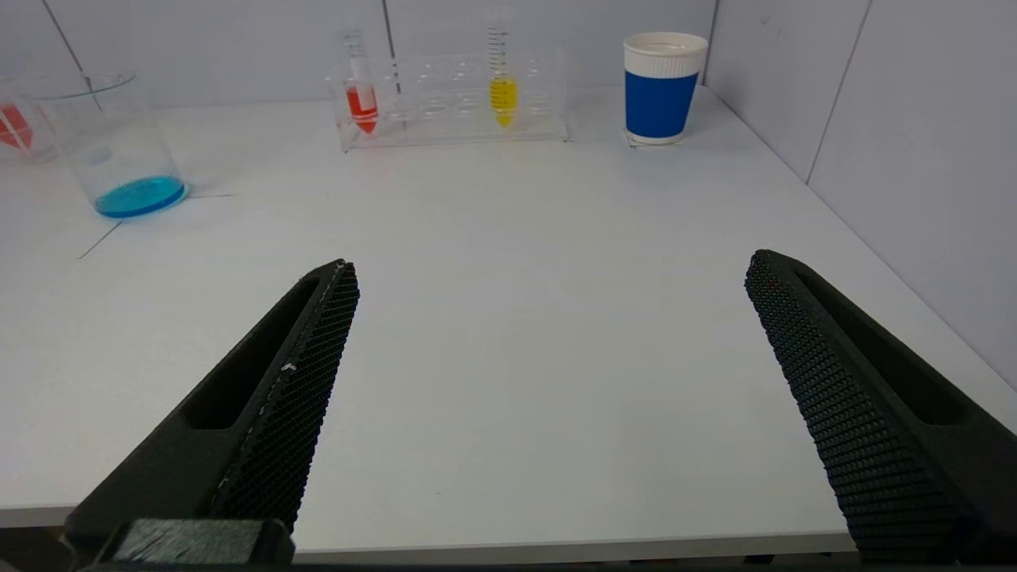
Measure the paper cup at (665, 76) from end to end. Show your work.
True size ≈ 10.7 cm
Opposite edges: (665, 32), (665, 143)
Size in pixels = 143 - 32 = 111 px
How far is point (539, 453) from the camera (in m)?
0.246
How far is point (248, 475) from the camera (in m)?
0.073
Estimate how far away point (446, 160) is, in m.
0.509
